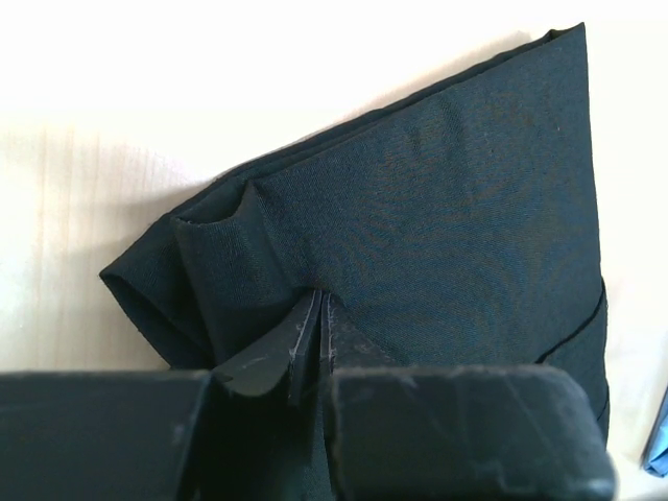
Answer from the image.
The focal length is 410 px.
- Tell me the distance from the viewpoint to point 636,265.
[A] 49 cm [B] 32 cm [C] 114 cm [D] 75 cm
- [B] 32 cm
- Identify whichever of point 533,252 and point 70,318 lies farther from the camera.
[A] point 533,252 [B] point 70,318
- [A] point 533,252
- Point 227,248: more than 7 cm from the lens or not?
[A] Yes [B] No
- [A] Yes
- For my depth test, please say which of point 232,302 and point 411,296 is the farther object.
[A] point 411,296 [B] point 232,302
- [A] point 411,296
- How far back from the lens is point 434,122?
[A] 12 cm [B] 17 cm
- [B] 17 cm
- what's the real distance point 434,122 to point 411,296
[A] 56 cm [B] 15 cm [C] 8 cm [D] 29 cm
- [C] 8 cm
